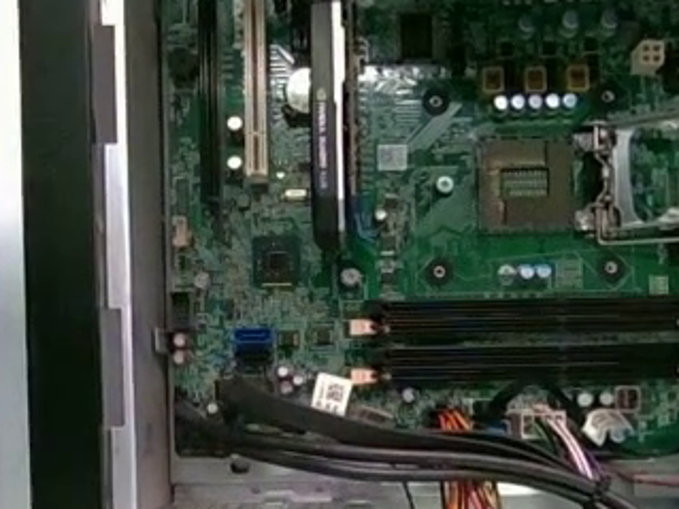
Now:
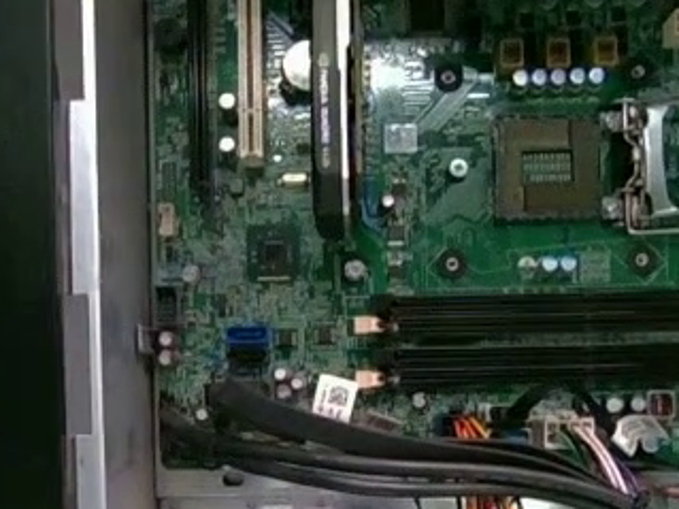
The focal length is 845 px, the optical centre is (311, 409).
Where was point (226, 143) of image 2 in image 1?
[234, 162]
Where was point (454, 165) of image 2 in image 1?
[441, 181]
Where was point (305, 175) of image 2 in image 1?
[305, 191]
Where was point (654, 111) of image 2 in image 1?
[622, 133]
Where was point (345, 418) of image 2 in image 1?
[341, 412]
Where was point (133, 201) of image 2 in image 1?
[149, 215]
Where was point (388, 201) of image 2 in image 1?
[381, 214]
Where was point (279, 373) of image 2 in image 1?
[282, 371]
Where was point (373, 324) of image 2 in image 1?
[367, 327]
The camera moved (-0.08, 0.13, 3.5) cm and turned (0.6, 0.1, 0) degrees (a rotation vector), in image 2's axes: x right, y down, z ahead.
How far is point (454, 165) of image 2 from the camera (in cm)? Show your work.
In image 1: (441, 181)
Lens distortion: small
Without the rotation = (441, 181) rotated by (-0.6, -0.1, 0) degrees = (439, 191)
Disparity in y = 191 − 165 = 26 px
Pixels from centre = 191 − 409 = -218 px
Depth = (focal length × move down − pixels from centre × move ahead) / disparity = (845 × 0.13 − (-218) × 3.5) / 26 = (109.85 − (-763)) / 26 = 872.85 / 26 = 33.6 cm
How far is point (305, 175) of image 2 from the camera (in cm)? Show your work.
In image 1: (305, 191)
Lens distortion: small
Without the rotation = (305, 191) rotated by (-0.6, -0.1, 0) degrees = (304, 200)
Disparity in y = 200 − 175 = 25 px
Pixels from centre = 200 − 409 = -209 px
Depth = (focal length × move down − pixels from centre × move ahead) / disparity = (845 × 0.13 − (-209) × 3.5) / 25 = (109.85 − (-731.5)) / 25 = 841.35 / 25 = 33.7 cm
